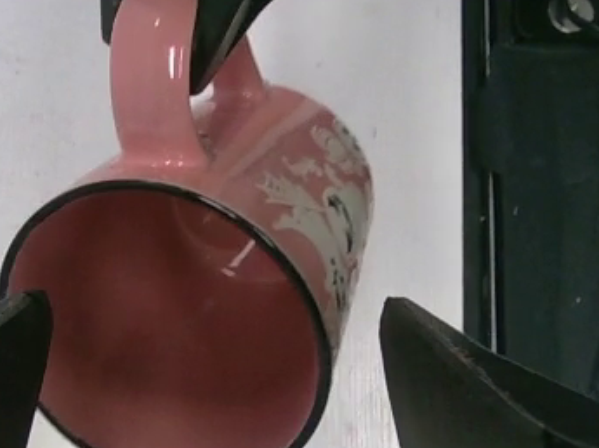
Input: Find the distance between the point at column 26, row 283 and the camera. I need it in m. Tell me briefly.
Output: I'd estimate 0.169 m.
Input: how far is it the point at column 26, row 283 to the point at column 278, row 355
I need it in m. Tell me briefly.
Output: My estimate is 0.073 m.
Input: What depth would a depth sensor at the camera report for the point at column 462, row 367, in m? Tell me briefly.
Output: 0.101 m from the camera.
Input: What's the depth of the point at column 89, row 198 in this frame, in m? Tell me briefly.
Output: 0.175 m or so.
Input: When you look at this picture and think about how far things are from the camera, which would you say is nearer, the point at column 278, row 355 or the point at column 549, row 42? Tell me briefly.
Output: the point at column 278, row 355
